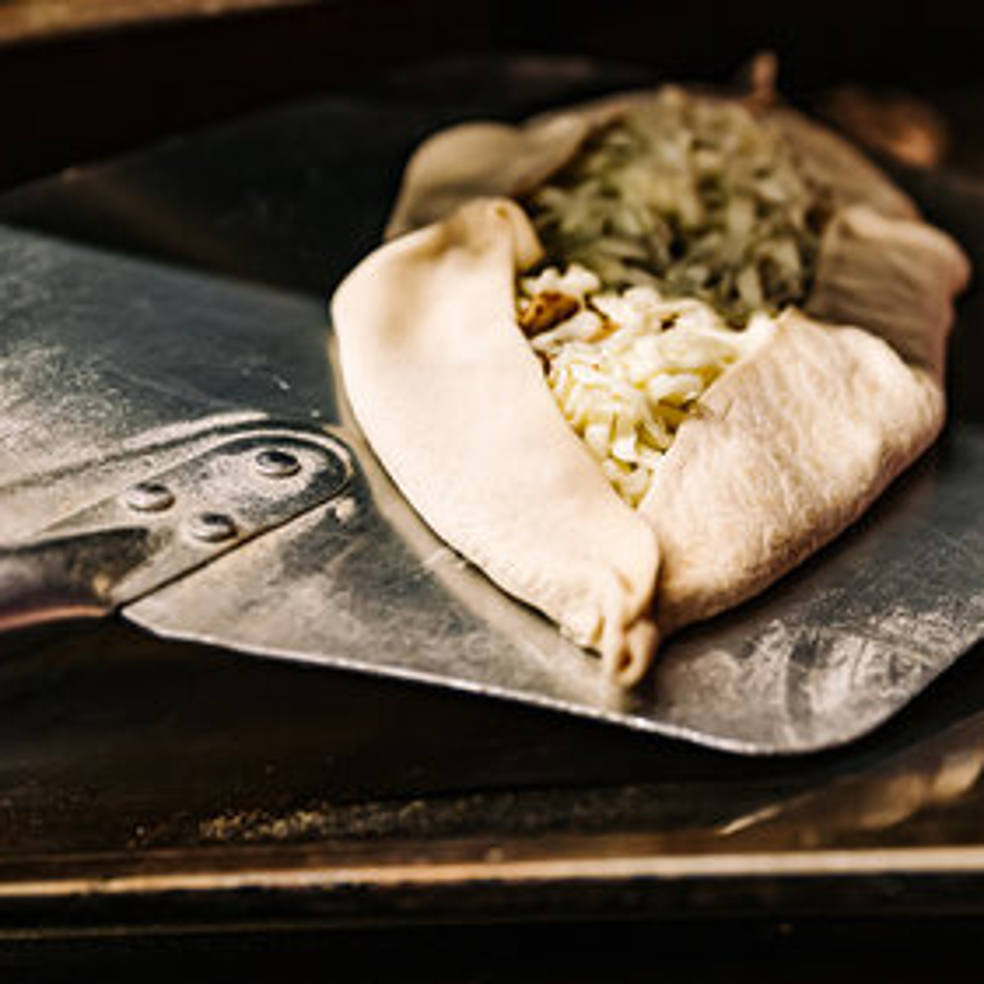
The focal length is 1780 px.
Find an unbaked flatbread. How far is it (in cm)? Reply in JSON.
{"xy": [719, 460], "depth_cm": 45.3}
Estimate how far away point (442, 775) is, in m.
0.430
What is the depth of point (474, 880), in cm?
38.9
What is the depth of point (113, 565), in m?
0.426
